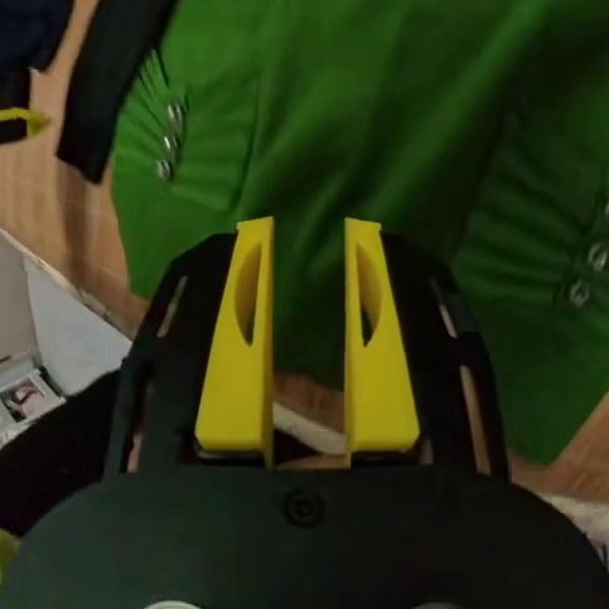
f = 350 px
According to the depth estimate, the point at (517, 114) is 17.9 cm from the camera.
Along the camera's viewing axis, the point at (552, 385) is 23.1 cm out.
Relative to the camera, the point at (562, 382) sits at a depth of 22.7 cm.
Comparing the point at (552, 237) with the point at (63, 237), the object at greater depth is the point at (63, 237).
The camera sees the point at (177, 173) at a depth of 30.7 cm.
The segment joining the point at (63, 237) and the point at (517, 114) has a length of 56.7 cm.
